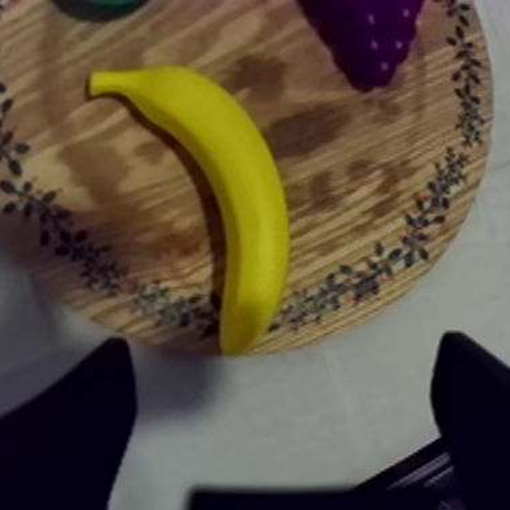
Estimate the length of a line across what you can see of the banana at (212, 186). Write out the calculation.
Physical size ≈ 13.7 cm
Opposite edges: (152, 67), (276, 310)
Size in pixels = √((276 - 152)² + (310 - 67)²) = 273 px
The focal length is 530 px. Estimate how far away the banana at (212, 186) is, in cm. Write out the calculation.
Distance = focal length × physical size / size in pixels = 530 × 13.7 / 273 = 26.6 cm
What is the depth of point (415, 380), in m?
0.325
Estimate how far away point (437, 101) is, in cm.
31.1
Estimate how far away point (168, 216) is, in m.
0.275
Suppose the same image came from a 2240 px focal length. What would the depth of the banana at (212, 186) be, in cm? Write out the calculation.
Distance = focal length × physical size / size in pixels = 2240 × 13.7 / 273 = 112.4 cm
